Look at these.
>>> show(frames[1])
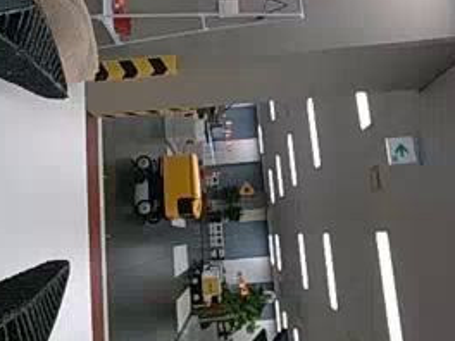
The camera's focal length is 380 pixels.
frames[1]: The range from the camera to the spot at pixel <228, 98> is 2.97 m.
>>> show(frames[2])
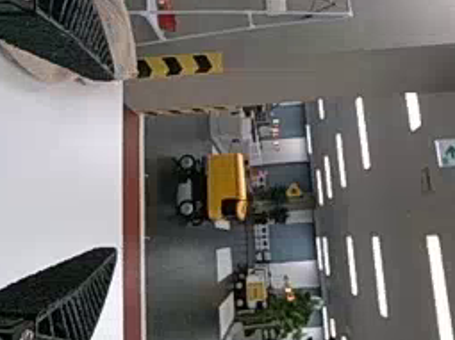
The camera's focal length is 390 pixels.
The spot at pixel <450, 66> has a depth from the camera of 2.48 m.
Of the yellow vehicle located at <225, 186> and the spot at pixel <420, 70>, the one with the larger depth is the yellow vehicle located at <225, 186>.
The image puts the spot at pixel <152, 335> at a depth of 3.29 m.
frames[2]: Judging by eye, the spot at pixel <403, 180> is 4.69 m from the camera.
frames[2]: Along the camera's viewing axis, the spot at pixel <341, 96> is 2.96 m out.
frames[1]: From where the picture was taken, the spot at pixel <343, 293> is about 5.80 m away.
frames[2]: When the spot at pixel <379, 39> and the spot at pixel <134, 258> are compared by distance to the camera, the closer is the spot at pixel <379, 39>.
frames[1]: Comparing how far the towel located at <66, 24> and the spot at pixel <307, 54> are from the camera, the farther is the spot at pixel <307, 54>.
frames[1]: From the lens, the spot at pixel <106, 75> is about 2.37 m away.
